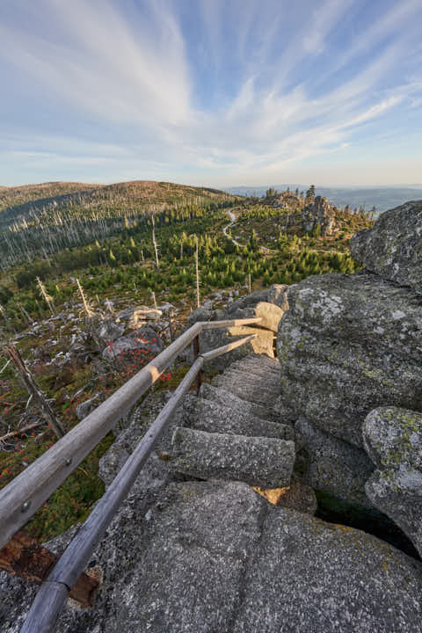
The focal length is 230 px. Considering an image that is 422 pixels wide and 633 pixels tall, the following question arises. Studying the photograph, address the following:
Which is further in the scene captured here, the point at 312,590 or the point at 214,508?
the point at 214,508

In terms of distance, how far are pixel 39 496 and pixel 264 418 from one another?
3.25 meters

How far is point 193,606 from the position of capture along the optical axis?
1.61 m

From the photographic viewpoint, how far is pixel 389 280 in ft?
11.4

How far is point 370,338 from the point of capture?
302cm

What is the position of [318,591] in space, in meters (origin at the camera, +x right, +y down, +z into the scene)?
(0.76, 1.93, 1.64)

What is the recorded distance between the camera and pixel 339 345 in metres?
3.31

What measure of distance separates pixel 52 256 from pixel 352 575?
96.4 metres

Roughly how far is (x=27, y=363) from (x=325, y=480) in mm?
22323

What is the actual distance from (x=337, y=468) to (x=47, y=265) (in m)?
77.2

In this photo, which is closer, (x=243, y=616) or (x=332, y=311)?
(x=243, y=616)

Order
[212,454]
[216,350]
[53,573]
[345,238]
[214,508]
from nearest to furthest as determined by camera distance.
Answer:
[53,573]
[214,508]
[212,454]
[216,350]
[345,238]

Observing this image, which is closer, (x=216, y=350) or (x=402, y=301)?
(x=402, y=301)

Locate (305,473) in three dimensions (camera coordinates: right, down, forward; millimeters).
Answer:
(1209, 2007, 2977)

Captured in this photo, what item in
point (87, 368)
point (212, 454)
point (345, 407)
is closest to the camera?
point (212, 454)

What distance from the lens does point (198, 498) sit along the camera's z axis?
91.8 inches

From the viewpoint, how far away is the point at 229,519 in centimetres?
211

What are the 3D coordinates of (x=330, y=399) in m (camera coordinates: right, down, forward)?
(1.66, 1.16, 3.25)

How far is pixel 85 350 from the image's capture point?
54.6ft

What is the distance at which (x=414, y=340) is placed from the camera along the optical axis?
271cm

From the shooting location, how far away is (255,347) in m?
7.88

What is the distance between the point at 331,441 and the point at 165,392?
300cm

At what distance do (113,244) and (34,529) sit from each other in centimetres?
7957
